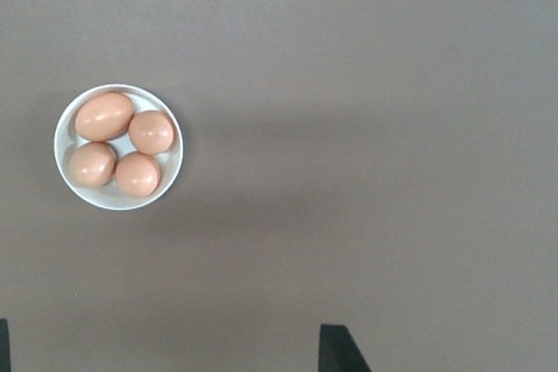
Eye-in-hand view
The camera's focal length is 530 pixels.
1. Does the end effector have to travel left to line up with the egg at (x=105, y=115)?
yes
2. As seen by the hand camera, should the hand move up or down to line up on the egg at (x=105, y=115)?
up
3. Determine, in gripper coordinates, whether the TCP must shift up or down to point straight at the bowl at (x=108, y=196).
down
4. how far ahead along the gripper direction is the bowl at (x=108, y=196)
34.1cm
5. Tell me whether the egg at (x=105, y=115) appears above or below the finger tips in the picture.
above
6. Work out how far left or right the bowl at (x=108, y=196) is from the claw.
7.7cm to the left
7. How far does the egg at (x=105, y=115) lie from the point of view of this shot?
49.0cm
